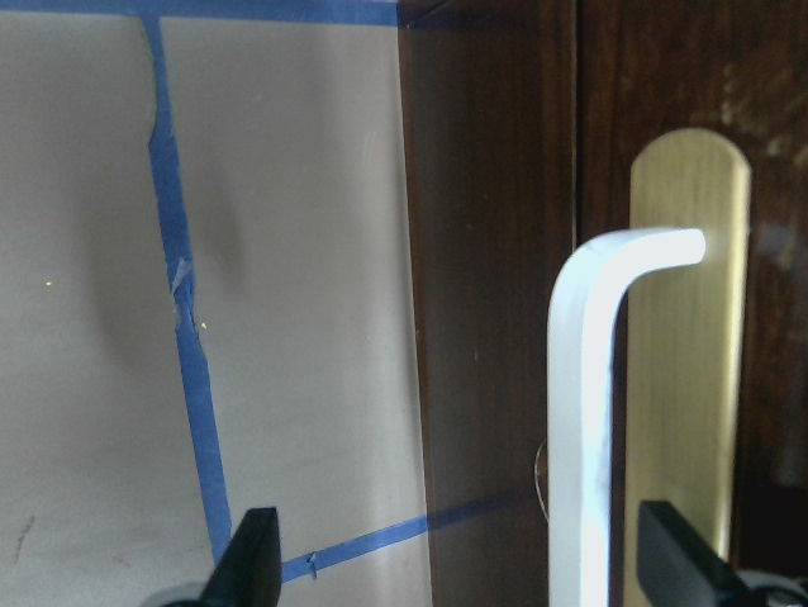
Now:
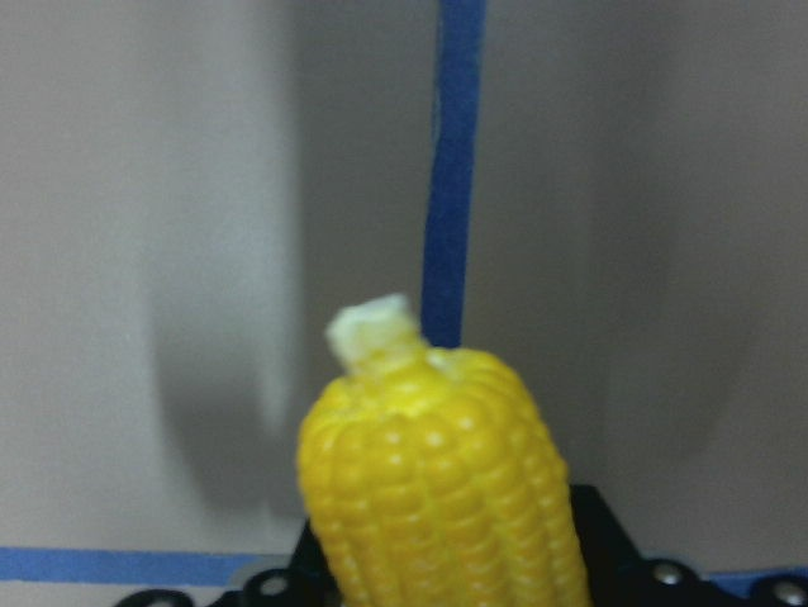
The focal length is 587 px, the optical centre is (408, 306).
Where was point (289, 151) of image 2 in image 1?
out of view
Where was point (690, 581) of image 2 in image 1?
on the gripper
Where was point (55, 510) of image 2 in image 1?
out of view
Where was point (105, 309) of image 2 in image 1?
out of view
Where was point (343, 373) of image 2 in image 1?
out of view
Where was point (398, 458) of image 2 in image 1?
out of view
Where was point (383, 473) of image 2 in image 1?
out of view
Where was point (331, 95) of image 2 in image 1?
out of view
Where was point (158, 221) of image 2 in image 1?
out of view
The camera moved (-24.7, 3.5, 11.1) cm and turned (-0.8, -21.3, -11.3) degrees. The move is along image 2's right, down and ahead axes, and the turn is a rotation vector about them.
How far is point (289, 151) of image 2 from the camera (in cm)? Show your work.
In image 1: out of view, so can't triangulate
Depth ≈ 13.1 cm
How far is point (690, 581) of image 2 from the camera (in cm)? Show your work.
In image 1: it moves with the camera, so can't triangulate
Depth ≈ 10.6 cm
